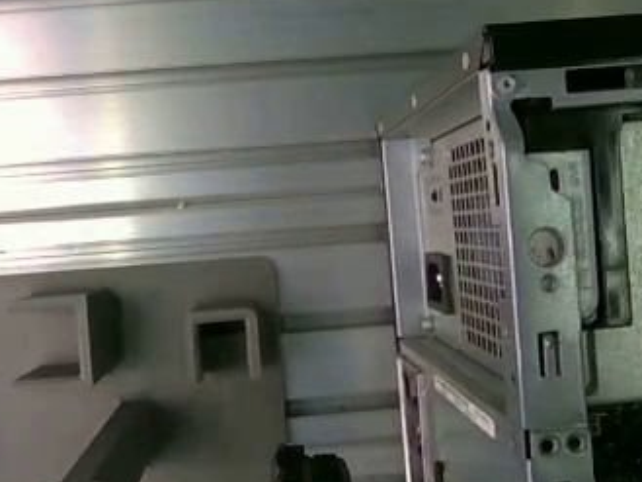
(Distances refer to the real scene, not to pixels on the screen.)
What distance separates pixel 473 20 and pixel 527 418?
0.749ft

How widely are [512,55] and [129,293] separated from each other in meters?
0.220

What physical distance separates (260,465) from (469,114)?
19.2 centimetres

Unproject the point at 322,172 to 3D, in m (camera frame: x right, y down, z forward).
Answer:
(0.001, -0.032, 0.364)

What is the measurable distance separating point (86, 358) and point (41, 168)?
97mm

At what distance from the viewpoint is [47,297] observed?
1.044ft

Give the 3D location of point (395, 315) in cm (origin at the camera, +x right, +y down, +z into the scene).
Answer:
(3.4, 3.5, 36.4)

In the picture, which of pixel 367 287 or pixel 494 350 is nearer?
pixel 494 350

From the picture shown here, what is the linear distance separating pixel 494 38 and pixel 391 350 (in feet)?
0.658

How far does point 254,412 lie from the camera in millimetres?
358

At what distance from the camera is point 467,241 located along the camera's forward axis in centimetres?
28.6

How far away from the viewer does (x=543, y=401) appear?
0.196 metres

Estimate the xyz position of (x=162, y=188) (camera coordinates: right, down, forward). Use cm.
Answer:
(-7.4, -2.5, 35.8)

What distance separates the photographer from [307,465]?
0.160 meters

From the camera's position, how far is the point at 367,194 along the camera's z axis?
0.366 metres

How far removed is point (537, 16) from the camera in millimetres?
370

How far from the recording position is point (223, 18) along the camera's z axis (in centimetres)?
35.9

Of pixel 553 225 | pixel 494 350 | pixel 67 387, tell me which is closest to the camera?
pixel 553 225

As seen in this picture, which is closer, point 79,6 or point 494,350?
point 494,350

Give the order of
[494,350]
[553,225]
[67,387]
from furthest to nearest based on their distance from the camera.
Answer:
[67,387] > [494,350] > [553,225]

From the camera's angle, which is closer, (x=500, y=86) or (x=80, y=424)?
(x=500, y=86)

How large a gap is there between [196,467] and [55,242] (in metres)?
0.123

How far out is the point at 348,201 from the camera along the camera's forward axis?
36.5 cm
